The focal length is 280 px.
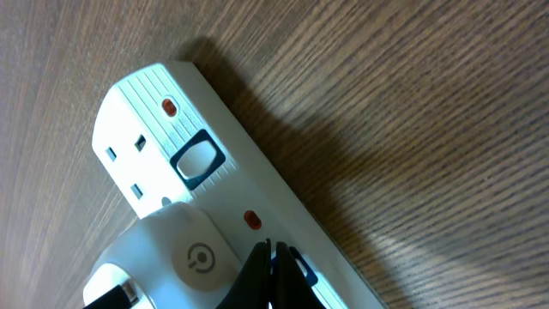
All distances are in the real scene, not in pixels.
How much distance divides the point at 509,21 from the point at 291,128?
6.8 centimetres

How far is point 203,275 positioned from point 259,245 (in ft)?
0.062

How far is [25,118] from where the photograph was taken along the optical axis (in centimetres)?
23.3

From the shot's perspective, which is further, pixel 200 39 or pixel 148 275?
pixel 200 39

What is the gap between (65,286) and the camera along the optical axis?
300mm

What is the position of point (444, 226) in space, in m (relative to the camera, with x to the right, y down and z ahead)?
(0.055, 0.023, 0.088)

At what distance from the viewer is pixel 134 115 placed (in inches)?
4.46

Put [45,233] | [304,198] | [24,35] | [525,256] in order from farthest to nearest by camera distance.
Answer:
[45,233] > [24,35] > [304,198] > [525,256]

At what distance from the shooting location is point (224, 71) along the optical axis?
11.6 cm

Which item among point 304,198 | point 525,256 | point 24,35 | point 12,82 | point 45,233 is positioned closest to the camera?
point 525,256

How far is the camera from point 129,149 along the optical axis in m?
0.121

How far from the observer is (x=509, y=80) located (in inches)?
2.78

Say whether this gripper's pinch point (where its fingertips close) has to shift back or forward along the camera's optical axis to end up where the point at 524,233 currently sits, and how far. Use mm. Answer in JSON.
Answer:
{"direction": "back", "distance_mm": 17}

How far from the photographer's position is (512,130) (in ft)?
0.239

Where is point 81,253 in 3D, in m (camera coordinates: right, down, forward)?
(-0.174, 0.091, 0.252)

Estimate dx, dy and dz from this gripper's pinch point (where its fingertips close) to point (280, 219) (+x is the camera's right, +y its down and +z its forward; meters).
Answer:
(0.003, -0.012, 0.004)

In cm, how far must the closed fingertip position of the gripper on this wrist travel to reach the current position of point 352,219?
3.3

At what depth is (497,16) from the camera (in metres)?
0.069

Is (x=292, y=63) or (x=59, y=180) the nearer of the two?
(x=292, y=63)

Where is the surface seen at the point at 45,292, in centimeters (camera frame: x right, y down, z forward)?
(-28.4, 17.4, 34.7)

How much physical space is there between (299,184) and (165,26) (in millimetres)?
92

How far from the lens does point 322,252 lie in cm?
10.1

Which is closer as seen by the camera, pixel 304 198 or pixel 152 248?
pixel 152 248

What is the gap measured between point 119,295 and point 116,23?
0.424ft

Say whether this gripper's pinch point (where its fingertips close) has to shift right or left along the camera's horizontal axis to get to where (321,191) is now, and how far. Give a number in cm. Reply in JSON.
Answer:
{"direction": "right", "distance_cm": 1.9}
